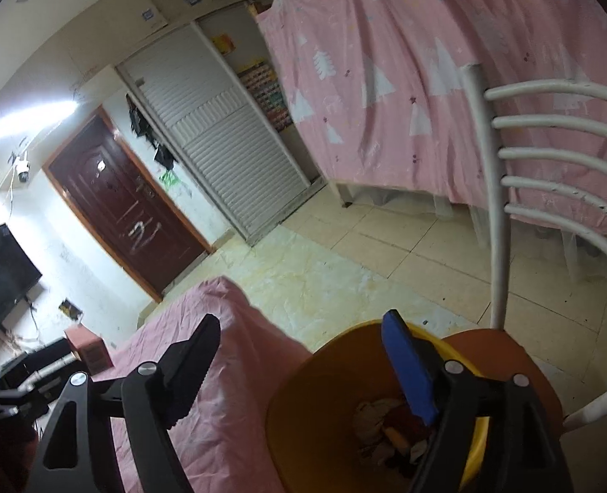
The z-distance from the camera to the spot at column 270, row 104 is 6.5 feet.
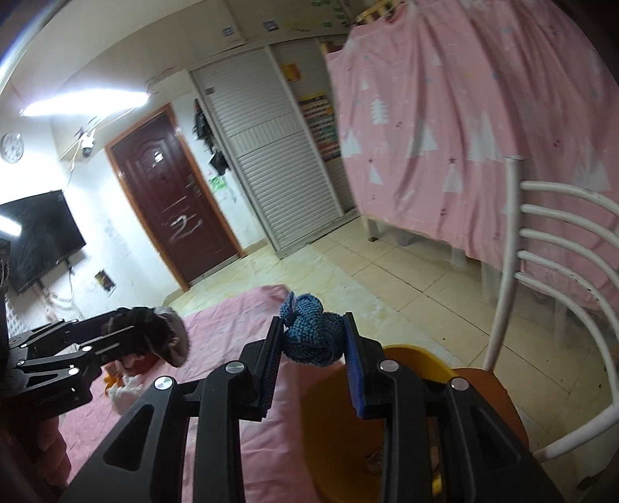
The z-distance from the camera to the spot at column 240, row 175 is 6.2 feet.
